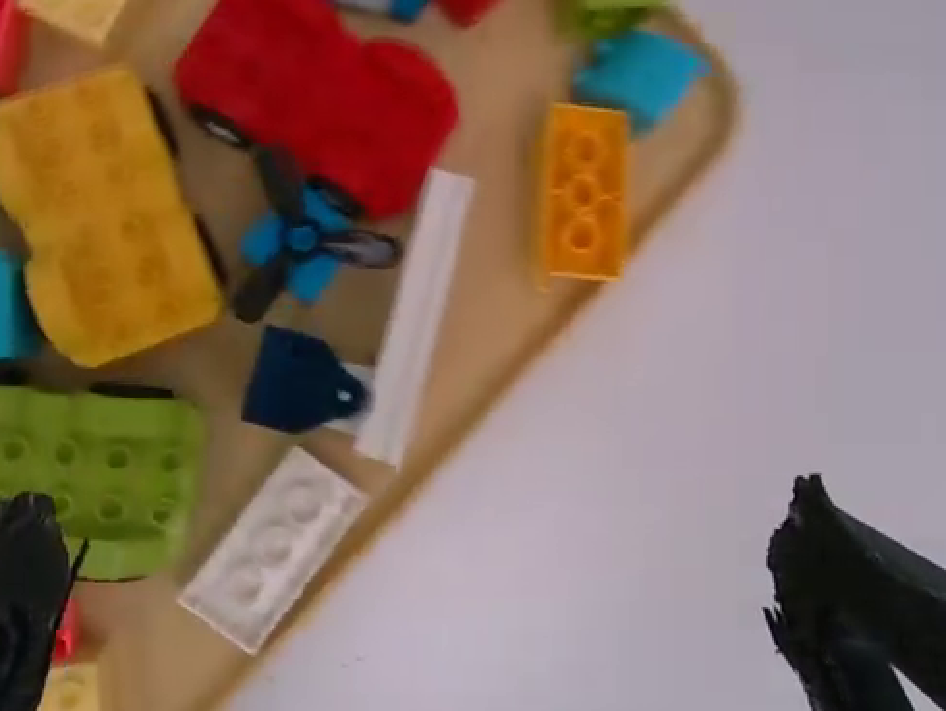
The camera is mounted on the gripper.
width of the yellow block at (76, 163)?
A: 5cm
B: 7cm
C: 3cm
A
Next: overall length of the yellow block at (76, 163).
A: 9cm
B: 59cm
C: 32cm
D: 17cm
A
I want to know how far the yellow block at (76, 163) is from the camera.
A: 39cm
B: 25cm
B
